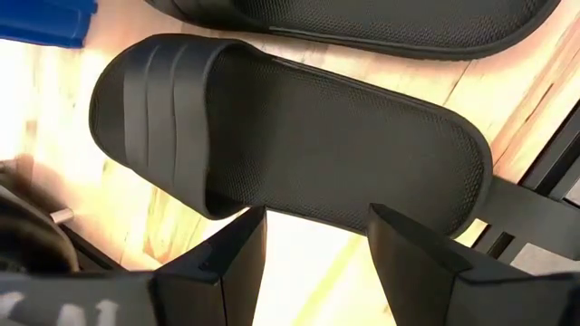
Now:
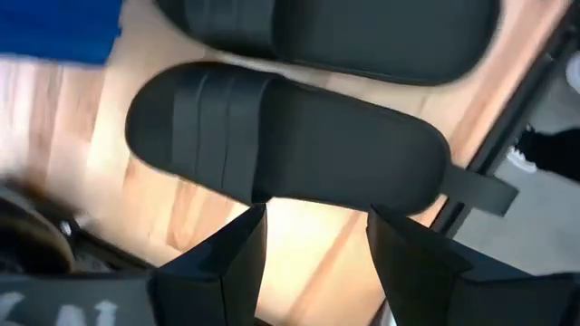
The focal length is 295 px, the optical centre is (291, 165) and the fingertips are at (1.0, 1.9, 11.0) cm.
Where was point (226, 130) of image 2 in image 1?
[173, 116]
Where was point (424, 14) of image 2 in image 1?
out of view
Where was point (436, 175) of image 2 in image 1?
[470, 188]
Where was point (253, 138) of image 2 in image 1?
[200, 123]
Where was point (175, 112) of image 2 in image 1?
[124, 94]
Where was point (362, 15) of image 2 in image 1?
out of view
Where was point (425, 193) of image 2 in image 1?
[457, 212]
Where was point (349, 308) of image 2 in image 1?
out of view
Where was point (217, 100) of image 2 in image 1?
[162, 76]
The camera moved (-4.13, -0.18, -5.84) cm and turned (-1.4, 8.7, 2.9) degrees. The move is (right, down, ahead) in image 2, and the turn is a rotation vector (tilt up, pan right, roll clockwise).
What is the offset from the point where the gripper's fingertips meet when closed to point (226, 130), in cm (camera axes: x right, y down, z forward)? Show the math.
Match in image 1: (173, 116)
Lens distortion: small
Corrected for the turn = (173, 116) rotated by (1.4, -8.7, -2.9) degrees = (114, 112)
Shift in x = 114 - 226 = -112 px
Pixels from centre = 114 - 291 = -177 px
Depth = (focal length * move right - pixels from centre * move ahead) / shift = (295 * (-4.13) - (-177) * (-5.84)) / (-112) = (-1218.35 - 1033.68) / (-112) = -2252.03 / (-112) = 20.1 cm
Right of the camera = (x - centre x) * depth / focal length = (226 - 291) * 20.1 / 295 = -4.4 cm
Down from the camera = (y - centre y) * depth / focal length = (130 - 165) * 20.1 / 295 = -2.4 cm
From the fingertips = (right, down, depth) - fingertips = (-4.4, -2.4, 20.1) - (1.0, 1.9, 11.0) = (-5.4, -4.3, 9.1) cm
If I closed now, would that point be between the fingertips? no
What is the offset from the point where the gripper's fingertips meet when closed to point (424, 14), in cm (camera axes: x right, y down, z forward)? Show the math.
Match in image 1: out of view, so can't triangulate
Depth: about 18.6 cm
Right of the camera: about 8.5 cm
Down from the camera: about -9.7 cm
From the fingertips = (right, down, depth) - fingertips = (8.5, -9.7, 18.6) - (1.0, 1.9, 11.0) = (7.5, -11.6, 7.6) cm
If I closed now, would that point be between the fingertips? no
